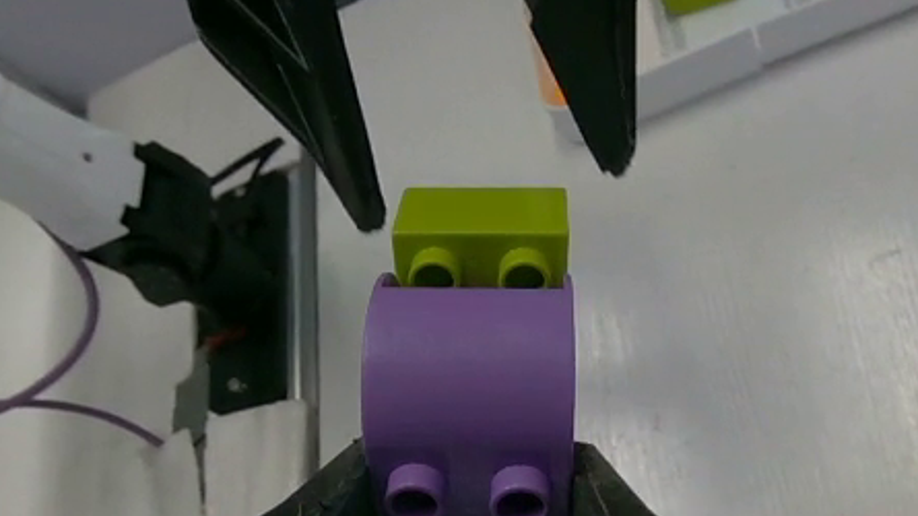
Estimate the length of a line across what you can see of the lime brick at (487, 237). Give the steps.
Real size ≈ 3.1 cm
Endpoints: (392, 237), (568, 237)
Apparent size = 568 - 392 = 176 px
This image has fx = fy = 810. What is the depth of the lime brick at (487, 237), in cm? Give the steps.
Depth = focal length * real size / apparent size = 810 * 3.1 / 176 = 14.3 cm
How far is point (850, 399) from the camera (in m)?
0.42
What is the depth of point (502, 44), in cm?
61.0
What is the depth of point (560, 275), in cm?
14.7
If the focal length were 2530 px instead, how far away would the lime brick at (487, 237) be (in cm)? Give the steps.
Depth = focal length * real size / apparent size = 2530 * 3.1 / 176 = 44.6 cm
